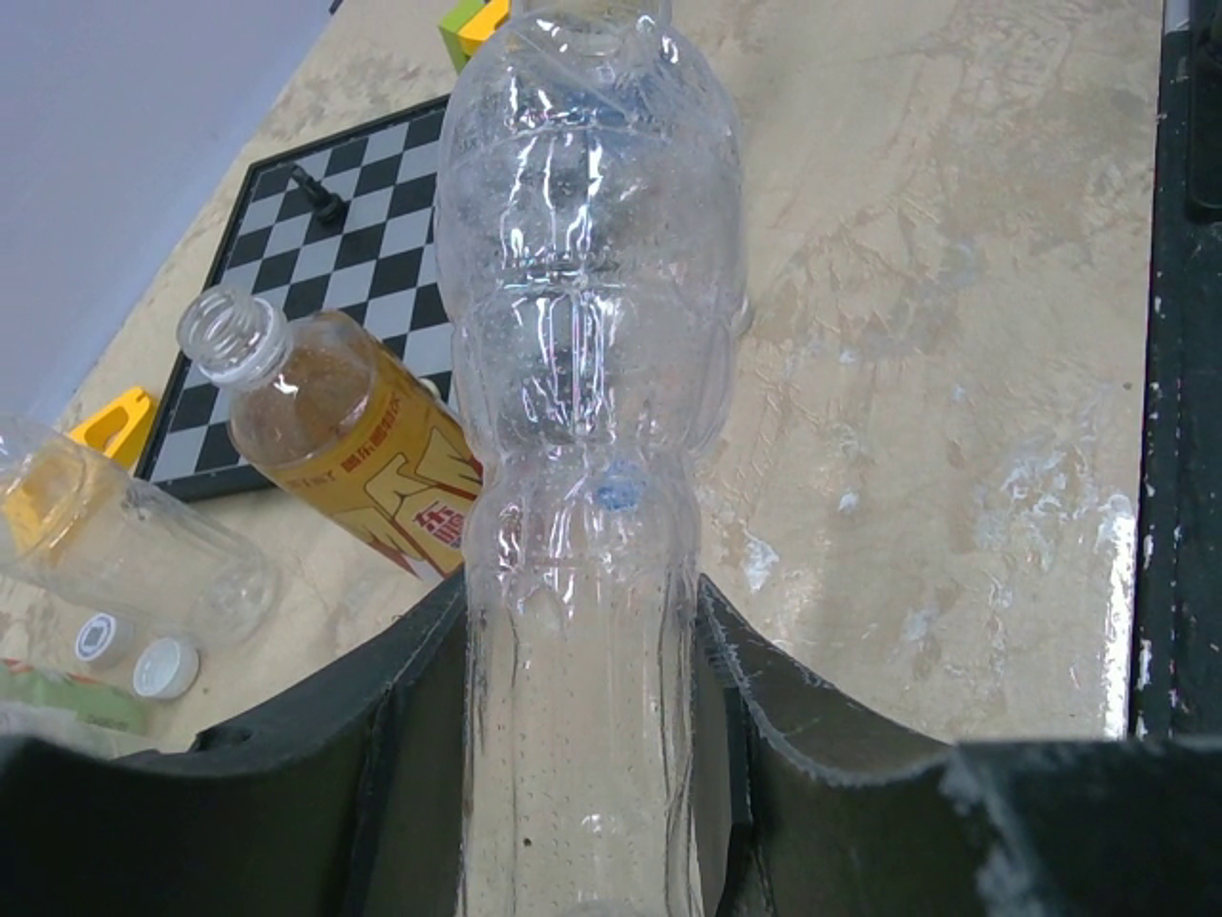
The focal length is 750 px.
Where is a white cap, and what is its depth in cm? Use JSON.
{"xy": [167, 667], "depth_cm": 39.3}
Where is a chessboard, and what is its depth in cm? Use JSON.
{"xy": [367, 266], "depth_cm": 48.8}
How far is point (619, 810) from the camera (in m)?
0.10
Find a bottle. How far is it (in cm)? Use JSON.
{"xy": [337, 425], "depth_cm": 24.9}
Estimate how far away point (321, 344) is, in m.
0.25
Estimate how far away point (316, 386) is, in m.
0.25
